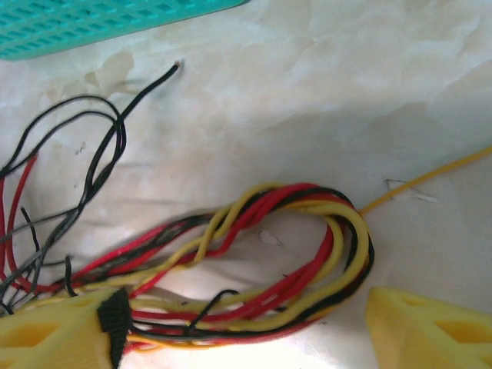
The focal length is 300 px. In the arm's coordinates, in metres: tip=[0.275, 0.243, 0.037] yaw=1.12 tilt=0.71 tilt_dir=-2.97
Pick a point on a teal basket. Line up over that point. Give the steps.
Teal basket: pixel (36, 27)
Where the gripper would land: (272, 288)
Gap right in the picture ≈ -0.109 m
Gap up in the picture ≈ 0.119 m
Picture right, in the arm's axes = (cos(yaw), sin(yaw)) = (cos(1.12), sin(1.12)) = (0.436, 0.900)
Picture up, in the arm's axes = (-sin(yaw), cos(yaw)) = (-0.900, 0.436)
Move = gap right * picture right + gap up * picture up = -0.109 * (0.436, 0.900) + 0.119 * (-0.900, 0.436) = (-0.155, -0.046) m
Goal = tip + move = (0.275, 0.243) + (-0.155, -0.046) = (0.120, 0.197) m
Distance to move = sqrt((-0.155)^2 + (-0.046)^2) = 0.162 m
Lined up already (within 0.02 m)? 0.162 >= 0.02, so no
